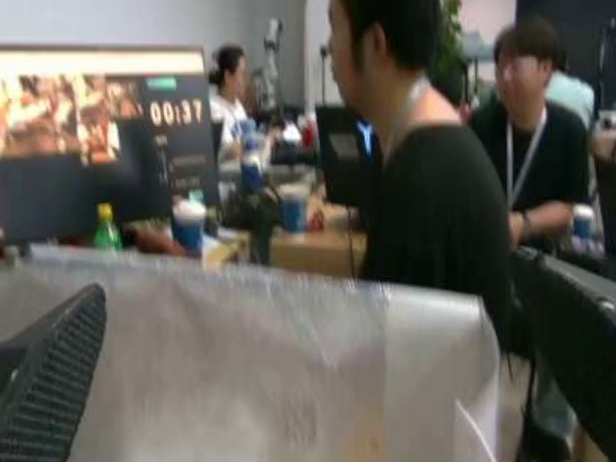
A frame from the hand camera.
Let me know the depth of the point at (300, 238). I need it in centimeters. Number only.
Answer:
140
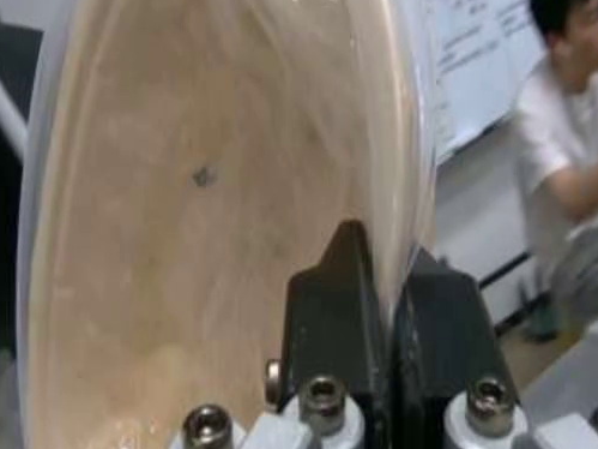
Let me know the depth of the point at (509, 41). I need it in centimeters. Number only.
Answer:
247
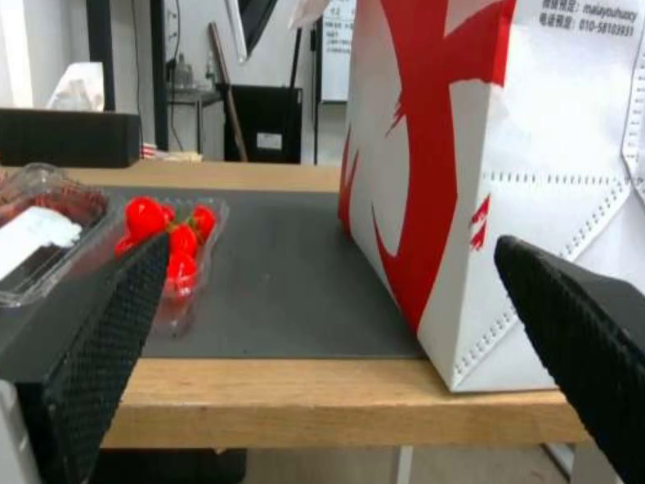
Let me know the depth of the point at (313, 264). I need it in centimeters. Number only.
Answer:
36
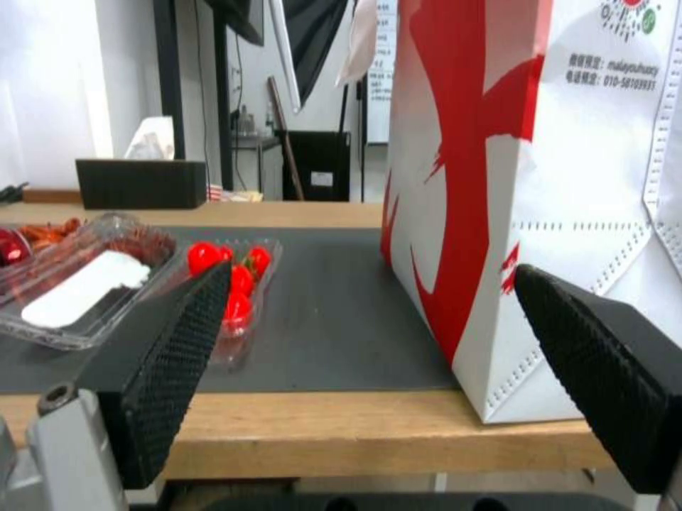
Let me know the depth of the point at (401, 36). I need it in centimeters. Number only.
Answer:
34
